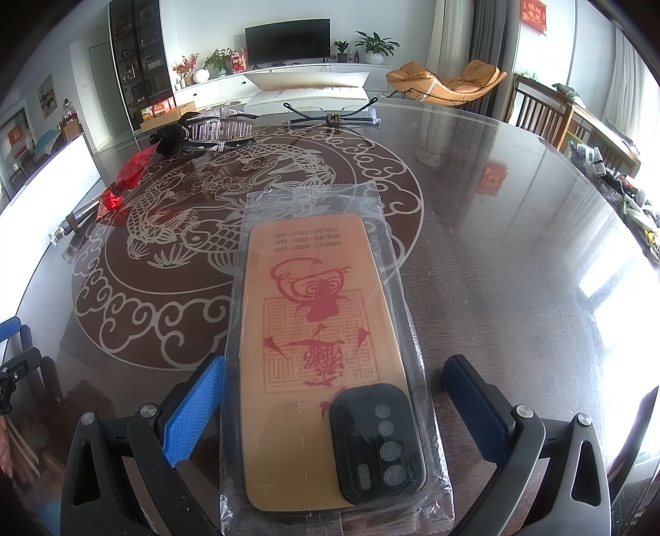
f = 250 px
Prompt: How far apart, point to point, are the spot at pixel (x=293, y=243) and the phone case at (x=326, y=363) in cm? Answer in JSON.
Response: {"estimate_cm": 6.8}

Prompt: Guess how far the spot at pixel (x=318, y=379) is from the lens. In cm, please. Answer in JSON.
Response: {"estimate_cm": 9.2}

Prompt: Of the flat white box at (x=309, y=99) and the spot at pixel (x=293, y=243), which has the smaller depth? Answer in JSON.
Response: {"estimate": "spot at pixel (x=293, y=243)"}

